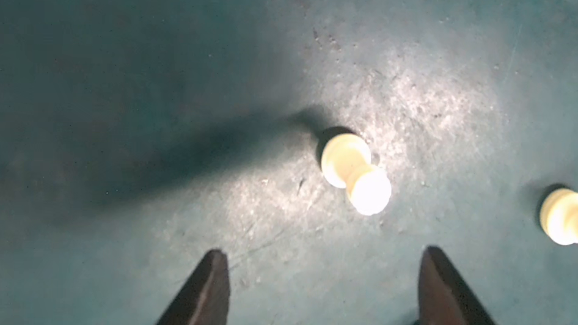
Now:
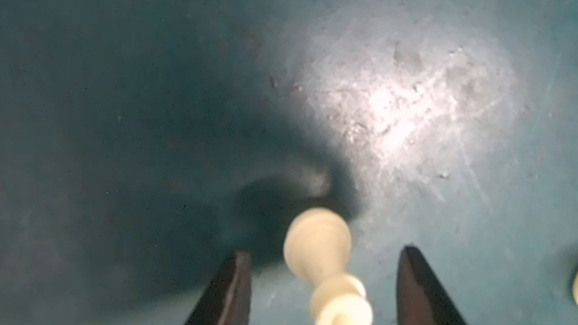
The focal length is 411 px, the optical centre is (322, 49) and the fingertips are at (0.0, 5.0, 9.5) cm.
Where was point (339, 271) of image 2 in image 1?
[364, 164]
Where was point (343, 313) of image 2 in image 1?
[371, 187]
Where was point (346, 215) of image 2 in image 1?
[366, 139]
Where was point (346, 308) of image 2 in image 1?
[371, 182]
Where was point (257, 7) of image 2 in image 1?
out of view
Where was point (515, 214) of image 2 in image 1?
[492, 151]
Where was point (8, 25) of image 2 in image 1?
out of view
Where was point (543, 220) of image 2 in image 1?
[514, 158]
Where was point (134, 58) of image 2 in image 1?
[222, 12]
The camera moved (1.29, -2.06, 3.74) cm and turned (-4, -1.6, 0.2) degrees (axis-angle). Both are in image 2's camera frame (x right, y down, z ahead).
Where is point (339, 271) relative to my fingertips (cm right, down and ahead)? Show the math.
Match in image 1: (364, 164)
Lens distortion: small
With the camera's turn undone = (364, 164) rotated by (4, 1.6, -0.2) degrees = (375, 134)
Parallax in y = 134 - 271 = -137 px
Pixels from centre = 134 - 49 = 85 px
Depth = (focal length * move down - pixels from centre * move ahead) / parallax = (411 * (-2.06) - 85 * 3.74) / (-137) = (-846.66 - 317.9) / (-137) = -1164.56 / (-137) = 8.5 cm
Right of the camera: about 0.4 cm
Down from the camera: about 4.3 cm
Offset = (right, down, depth) - fingertips = (0.4, 4.3, 8.5) - (0.0, 5.0, 9.5) = (0.4, -0.7, -1.0) cm
Would the fingertips close on that exact spot? maybe
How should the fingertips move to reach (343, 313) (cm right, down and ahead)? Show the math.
Match in image 1: (371, 187)
Lens distortion: small
With the camera's turn undone = (371, 187) rotated by (4, 1.6, -0.2) degrees = (382, 156)
Parallax in y = 156 - 313 = -157 px
Pixels from centre = 156 - 49 = 107 px
Depth = (focal length * move down - pixels from centre * move ahead) / parallax = (411 * (-2.06) - 107 * 3.74) / (-157) = (-846.66 - 400.18) / (-157) = -1246.84 / (-157) = 7.9 cm
Right of the camera: about 0.4 cm
Down from the camera: about 4.8 cm
Offset = (right, down, depth) - fingertips = (0.4, 4.8, 7.9) - (0.0, 5.0, 9.5) = (0.4, -0.2, -1.6) cm
Would the fingertips close on that exact spot? yes
